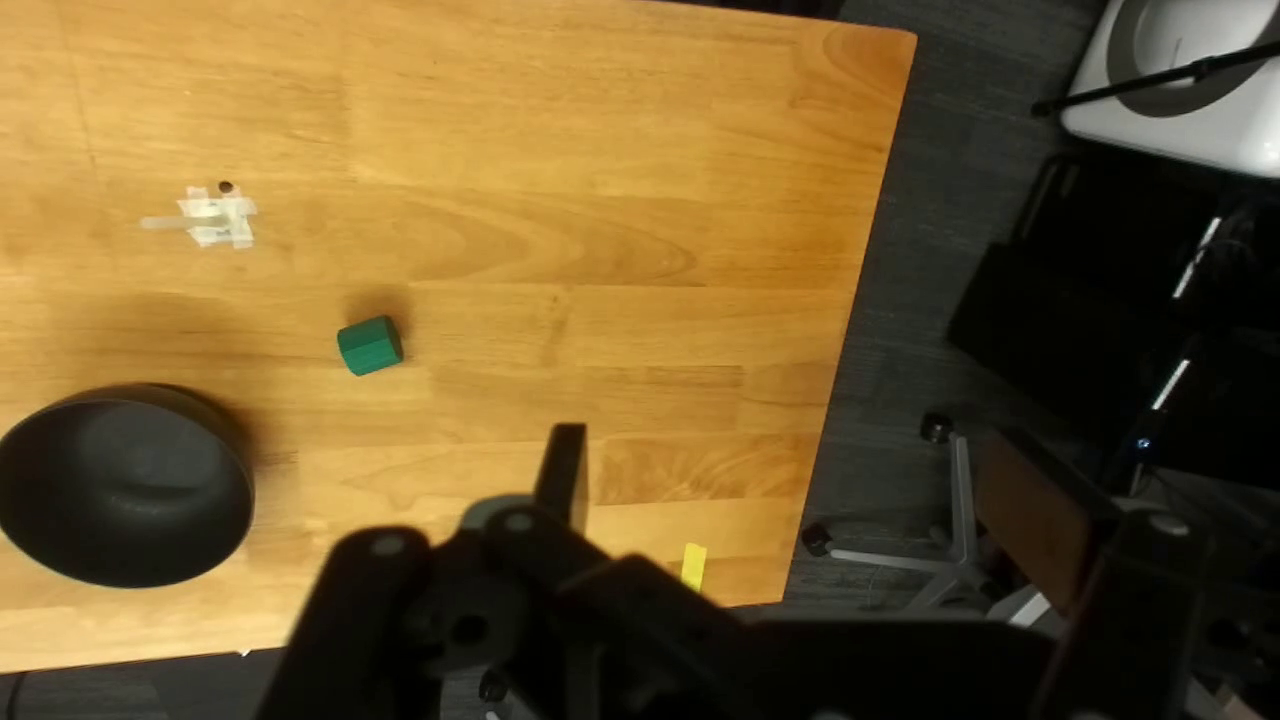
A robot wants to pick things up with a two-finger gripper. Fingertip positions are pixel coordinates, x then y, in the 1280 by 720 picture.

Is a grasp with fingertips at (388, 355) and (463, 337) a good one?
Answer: No

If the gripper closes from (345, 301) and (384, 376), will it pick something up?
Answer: Yes

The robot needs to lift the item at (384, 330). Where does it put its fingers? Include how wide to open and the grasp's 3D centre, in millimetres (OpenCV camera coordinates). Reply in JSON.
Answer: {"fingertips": [[334, 348], [410, 327]], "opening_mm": 61, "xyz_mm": [-214, -21, 582]}

